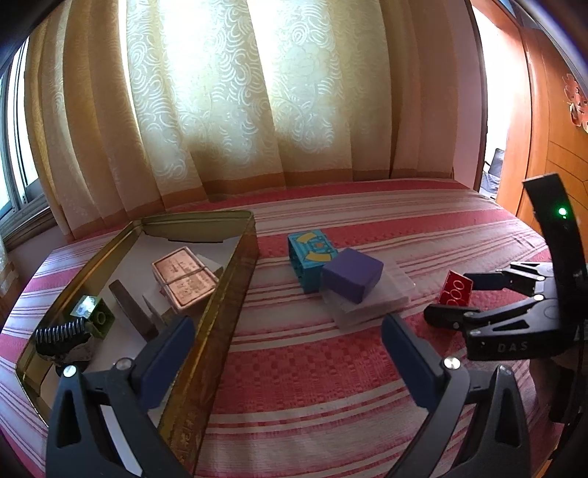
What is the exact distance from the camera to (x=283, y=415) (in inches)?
4.74

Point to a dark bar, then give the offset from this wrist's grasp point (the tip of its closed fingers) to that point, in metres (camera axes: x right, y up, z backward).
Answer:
(131, 309), offset (-0.144, -0.018, -0.035)

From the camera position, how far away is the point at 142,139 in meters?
0.31

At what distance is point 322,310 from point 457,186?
558mm

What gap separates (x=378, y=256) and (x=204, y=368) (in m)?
0.22

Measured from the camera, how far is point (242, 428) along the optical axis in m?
0.11

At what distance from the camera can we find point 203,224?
0.911 feet

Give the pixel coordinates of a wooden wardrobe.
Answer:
(551, 128)

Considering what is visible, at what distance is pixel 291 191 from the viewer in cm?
43.9

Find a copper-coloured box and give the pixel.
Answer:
(183, 274)

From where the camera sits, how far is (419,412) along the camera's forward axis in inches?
4.17

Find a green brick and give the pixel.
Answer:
[93, 313]

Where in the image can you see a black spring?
[61,332]

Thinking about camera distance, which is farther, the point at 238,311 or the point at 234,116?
the point at 234,116

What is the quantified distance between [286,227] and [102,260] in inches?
10.35

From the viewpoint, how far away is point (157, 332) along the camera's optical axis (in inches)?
6.28

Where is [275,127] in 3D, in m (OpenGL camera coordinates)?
(-0.023, 0.239, -0.385)

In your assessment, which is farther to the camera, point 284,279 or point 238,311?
point 284,279

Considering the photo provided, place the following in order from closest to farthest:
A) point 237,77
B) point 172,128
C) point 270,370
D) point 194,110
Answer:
point 270,370
point 237,77
point 172,128
point 194,110

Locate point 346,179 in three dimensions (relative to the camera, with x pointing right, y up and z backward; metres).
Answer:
(0.129, 0.158, -0.468)

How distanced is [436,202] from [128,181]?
621 mm

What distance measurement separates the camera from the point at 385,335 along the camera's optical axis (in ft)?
0.33

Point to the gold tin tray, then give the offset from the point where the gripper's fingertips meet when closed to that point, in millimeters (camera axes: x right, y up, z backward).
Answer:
[235,279], offset (-45, 11, -58)
